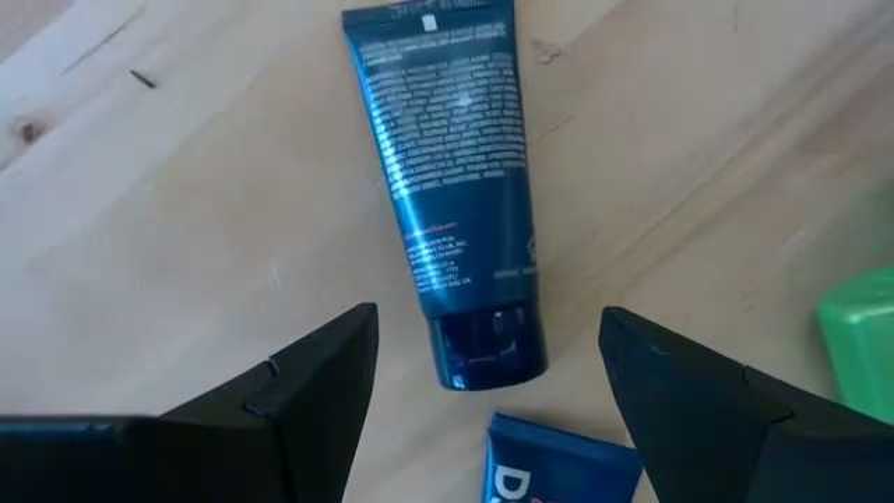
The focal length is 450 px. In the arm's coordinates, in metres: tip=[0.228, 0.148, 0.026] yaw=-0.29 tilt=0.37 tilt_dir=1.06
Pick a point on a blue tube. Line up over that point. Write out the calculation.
Blue tube: pixel (433, 48)
Spot straight below the gripper: (489, 332)
Gap right in the image ≈ -0.013 m
Gap up in the image ≈ 0.072 m
Image right, in the arm's axes = (cos(yaw), sin(yaw)) = (cos(-0.29), sin(-0.29)) = (0.958, -0.286)
Image up, in the arm's axes = (-sin(yaw), cos(yaw)) = (0.286, 0.958)
Move = gap right × image right + gap up × image up = -0.013 × (0.958, -0.286) + 0.072 × (0.286, 0.958) = (0.008, 0.073) m
New position = tip + move = (0.228, 0.148) + (0.008, 0.073) = (0.236, 0.221) m
Length of the move = √(0.008² + 0.073²) = 0.073 m
Lined up before moving (within 0.02 m)? 0.073 ≥ 0.02, so no
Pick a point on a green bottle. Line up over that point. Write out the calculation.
Green bottle: pixel (855, 306)
Spot straight below the gripper: (489, 332)
Gap right in the image ≈ 0.102 m
Gap up in the image ≈ 0.004 m
Image right, in the arm's axes = (cos(yaw), sin(yaw)) = (cos(-0.29), sin(-0.29)) = (0.958, -0.286)
Image up, in the arm's axes = (-sin(yaw), cos(yaw)) = (0.286, 0.958)
Move = gap right × image right + gap up × image up = 0.102 × (0.958, -0.286) + 0.004 × (0.286, 0.958) = (0.099, -0.025) m
New position = tip + move = (0.228, 0.148) + (0.099, -0.025) = (0.327, 0.123) m
Length of the move = √(0.099² + (-0.025)²) = 0.102 m
Lined up before moving (within 0.02 m)? 0.102 ≥ 0.02, so no
